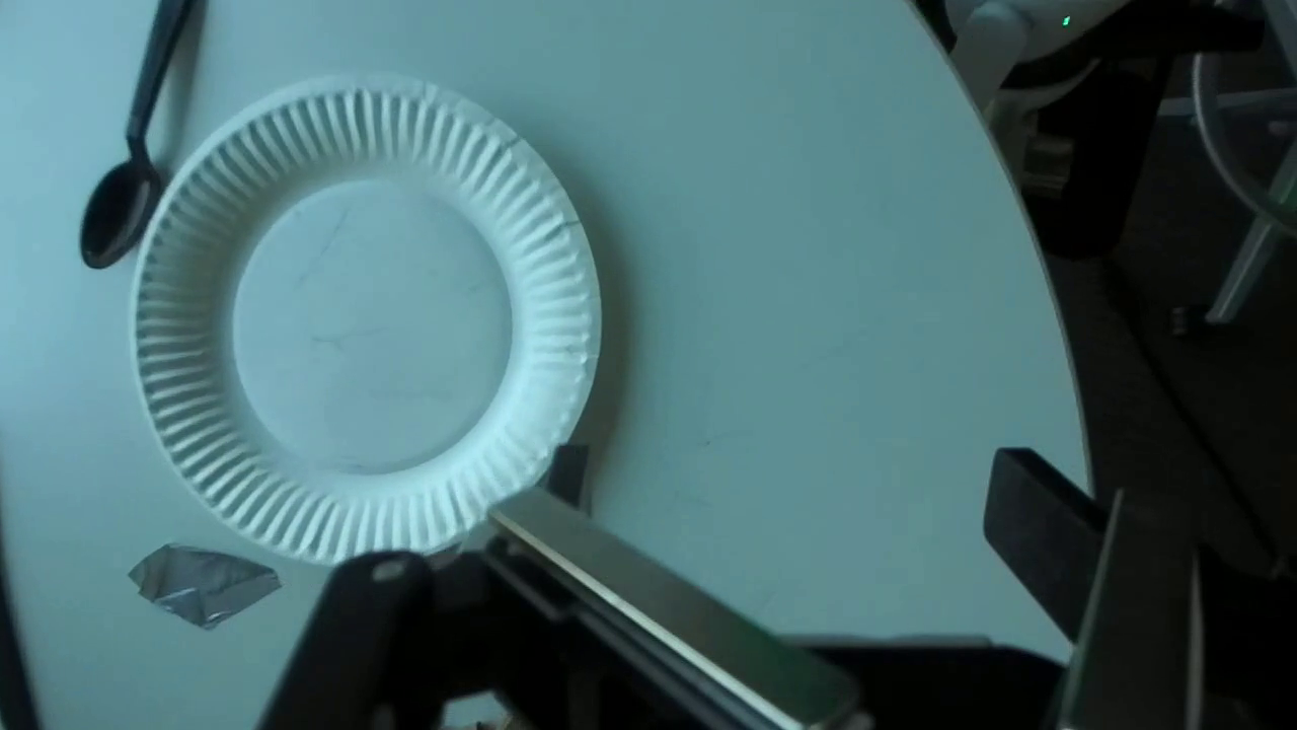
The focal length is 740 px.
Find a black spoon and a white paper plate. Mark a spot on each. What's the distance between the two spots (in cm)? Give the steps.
Black spoon: at (128, 191), depth ~ 36.6 cm
White paper plate: at (367, 312), depth ~ 35.6 cm
Offset across the image ~ 13.6 cm
Depth offset = 36.6 - 35.6 = 1.0 cm
Total distance = sqrt(offset across the image**2 + depth offset**2) = sqrt(13.6**2 + 1.0**2) = 13.6 cm
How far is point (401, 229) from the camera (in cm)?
35.3
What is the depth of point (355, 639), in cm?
8.7
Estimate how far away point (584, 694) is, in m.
0.095
